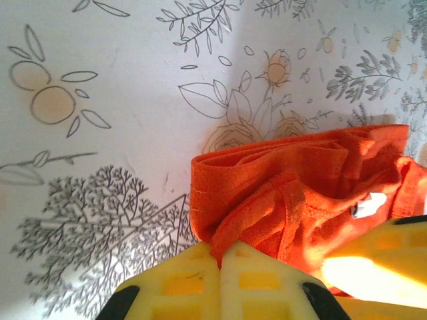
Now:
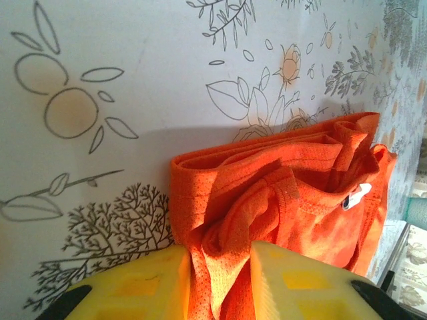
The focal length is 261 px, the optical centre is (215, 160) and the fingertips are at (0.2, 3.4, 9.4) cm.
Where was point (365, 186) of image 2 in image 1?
[378, 195]
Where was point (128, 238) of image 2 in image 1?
[101, 211]
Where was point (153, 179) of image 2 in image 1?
[124, 163]
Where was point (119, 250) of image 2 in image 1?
[92, 220]
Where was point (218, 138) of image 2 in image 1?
[193, 133]
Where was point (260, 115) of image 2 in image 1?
[242, 114]
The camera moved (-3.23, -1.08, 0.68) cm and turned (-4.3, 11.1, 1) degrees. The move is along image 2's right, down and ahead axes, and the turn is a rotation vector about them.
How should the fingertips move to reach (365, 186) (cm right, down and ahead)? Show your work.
Match in image 1: (378, 195)
Lens distortion: small
Corrected for the turn = (378, 195) rotated by (4.3, -11.1, -1) degrees = (314, 171)
Parallax in x = 314 - 365 = -51 px
Pixels from centre = 314 - 215 = 99 px
Depth = (focal length × move right - pixels from centre × move ahead) / parallax = (261 × (-3.23) - 99 × 0.68) / (-51) = (-843.03 - 67.32) / (-51) = -910.35 / (-51) = 17.9 cm
Right of the camera ≈ 10.5 cm
Down from the camera ≈ 1.8 cm
From the fingertips = (right, down, depth) - fingertips = (10.5, 1.8, 17.9) - (0.2, 3.4, 9.4) = (10.3, -1.6, 8.5) cm
Is that point where the fingertips would close? no
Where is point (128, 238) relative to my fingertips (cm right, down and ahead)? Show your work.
Match in image 1: (101, 211)
Lens distortion: small
Corrected for the turn = (101, 211) rotated by (4.3, -11.1, -1) degrees = (37, 198)
Parallax in x = 37 - 128 = -91 px
Pixels from centre = 37 - 215 = -178 px
Depth = (focal length × move right - pixels from centre × move ahead) / parallax = (261 × (-3.23) - (-178) × 0.68) / (-91) = (-843.03 - (-121.04)) / (-91) = -721.99 / (-91) = 7.9 cm
Right of the camera = (x - centre x) × depth / focal length = (128 - 215) × 7.9 / 261 = -2.6 cm
Down from the camera = (y - centre y) × depth / focal length = (238 - 160) × 7.9 / 261 = 2.4 cm
From the fingertips = (right, down, depth) - fingertips = (-2.6, 2.4, 7.9) - (0.2, 3.4, 9.4) = (-2.8, -1.0, -1.5) cm
Is that point where the fingertips would close? maybe
